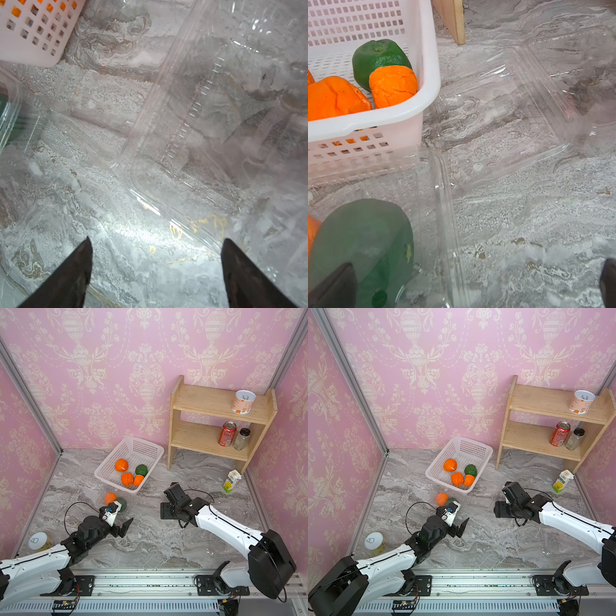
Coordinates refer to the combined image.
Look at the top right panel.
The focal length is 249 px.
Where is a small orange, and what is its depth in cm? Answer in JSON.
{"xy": [393, 86], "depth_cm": 26.3}
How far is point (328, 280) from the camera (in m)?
0.08
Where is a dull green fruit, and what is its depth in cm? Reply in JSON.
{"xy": [365, 251], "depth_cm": 15.2}
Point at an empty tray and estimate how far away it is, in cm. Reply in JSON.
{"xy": [503, 112], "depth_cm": 32.2}
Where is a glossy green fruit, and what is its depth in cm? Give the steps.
Location: (379, 57)
Opposite edges: (353, 74), (401, 48)
Apparent size = √((401 - 353)² + (74 - 48)²) = 55 px
Real size ≈ 6.7 cm
Distance from the camera = focal length · real size / apparent size = 249 · 6.7 / 55 = 30.3 cm
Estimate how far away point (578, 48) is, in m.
0.42
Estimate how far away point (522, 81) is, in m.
0.36
